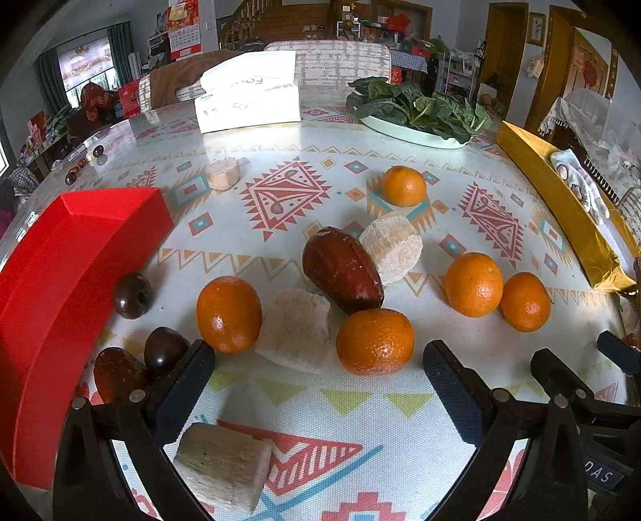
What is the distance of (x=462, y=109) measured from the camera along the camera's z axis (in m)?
0.221

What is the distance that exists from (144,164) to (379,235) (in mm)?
303

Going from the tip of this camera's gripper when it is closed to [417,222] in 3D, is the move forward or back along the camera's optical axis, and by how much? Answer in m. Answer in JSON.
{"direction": "forward", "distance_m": 0.033}

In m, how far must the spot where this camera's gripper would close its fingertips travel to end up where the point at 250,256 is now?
0.061

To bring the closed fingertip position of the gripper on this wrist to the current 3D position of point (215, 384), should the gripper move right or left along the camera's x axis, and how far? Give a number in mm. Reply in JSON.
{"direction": "left", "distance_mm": 49}

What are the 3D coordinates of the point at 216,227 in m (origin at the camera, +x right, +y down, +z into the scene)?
(-0.072, -0.030, 0.160)

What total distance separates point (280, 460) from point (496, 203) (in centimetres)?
25.7

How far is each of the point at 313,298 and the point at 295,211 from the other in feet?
0.286

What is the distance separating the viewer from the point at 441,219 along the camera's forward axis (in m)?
0.167

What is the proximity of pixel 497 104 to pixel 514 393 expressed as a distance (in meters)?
3.300

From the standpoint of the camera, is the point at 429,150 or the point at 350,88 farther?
the point at 350,88

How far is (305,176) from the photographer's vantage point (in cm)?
19.6

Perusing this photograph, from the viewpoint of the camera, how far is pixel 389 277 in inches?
4.91

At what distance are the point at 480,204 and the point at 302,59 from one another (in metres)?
0.698

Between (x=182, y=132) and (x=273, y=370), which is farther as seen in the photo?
(x=182, y=132)

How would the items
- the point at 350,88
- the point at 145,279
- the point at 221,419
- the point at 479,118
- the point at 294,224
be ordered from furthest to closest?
the point at 350,88 → the point at 479,118 → the point at 294,224 → the point at 145,279 → the point at 221,419

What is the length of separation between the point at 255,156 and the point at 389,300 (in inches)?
7.40

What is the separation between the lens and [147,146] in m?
0.277

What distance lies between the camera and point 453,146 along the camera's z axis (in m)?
0.236

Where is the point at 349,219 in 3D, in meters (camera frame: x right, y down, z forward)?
(0.020, -0.034, 0.163)

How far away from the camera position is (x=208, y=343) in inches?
3.59

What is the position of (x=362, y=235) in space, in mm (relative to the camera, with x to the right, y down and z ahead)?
(22, -18, 124)

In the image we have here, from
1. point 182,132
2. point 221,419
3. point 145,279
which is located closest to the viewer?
point 221,419

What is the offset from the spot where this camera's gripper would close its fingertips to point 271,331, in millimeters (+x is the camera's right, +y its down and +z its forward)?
(-18, -11, -39)

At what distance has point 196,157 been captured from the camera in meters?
0.229

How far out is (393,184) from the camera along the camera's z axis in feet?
0.495
